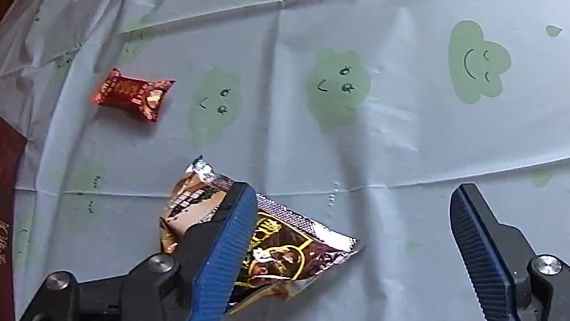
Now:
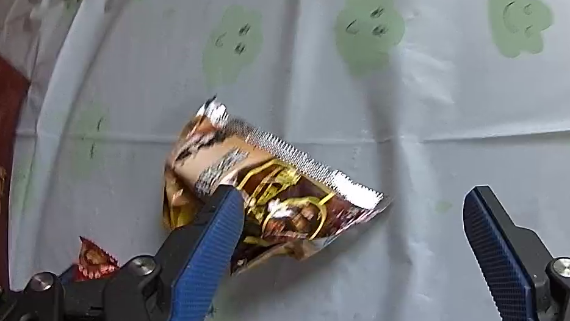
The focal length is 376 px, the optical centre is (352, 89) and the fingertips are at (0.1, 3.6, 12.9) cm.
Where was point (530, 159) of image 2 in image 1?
[492, 197]
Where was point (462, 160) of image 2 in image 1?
[428, 202]
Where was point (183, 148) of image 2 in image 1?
[176, 204]
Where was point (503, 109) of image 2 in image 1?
[465, 151]
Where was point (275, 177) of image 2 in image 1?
[259, 226]
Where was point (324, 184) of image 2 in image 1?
[303, 231]
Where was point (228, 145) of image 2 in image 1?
[215, 200]
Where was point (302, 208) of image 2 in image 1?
[284, 254]
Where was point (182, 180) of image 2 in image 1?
[176, 233]
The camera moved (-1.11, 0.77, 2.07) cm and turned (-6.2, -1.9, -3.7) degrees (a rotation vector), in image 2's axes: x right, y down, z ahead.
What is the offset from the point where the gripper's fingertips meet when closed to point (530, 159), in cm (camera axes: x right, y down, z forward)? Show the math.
Match in image 1: (492, 197)
Lens distortion: too large to triangulate
Depth ≈ 18.0 cm
Right of the camera ≈ 9.4 cm
Down from the camera ≈ 3.7 cm
Offset = (right, down, depth) - fingertips = (9.4, 3.7, 18.0) - (0.1, 3.6, 12.9) = (9.3, 0.1, 5.1) cm
Between the fingers? no
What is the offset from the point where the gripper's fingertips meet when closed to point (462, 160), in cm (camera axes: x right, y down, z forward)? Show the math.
Match in image 1: (428, 202)
Lens distortion: too large to triangulate
Depth ≈ 18.7 cm
Right of the camera ≈ 5.7 cm
Down from the camera ≈ 3.7 cm
Offset = (right, down, depth) - fingertips = (5.7, 3.7, 18.7) - (0.1, 3.6, 12.9) = (5.6, 0.1, 5.8) cm
Between the fingers? no
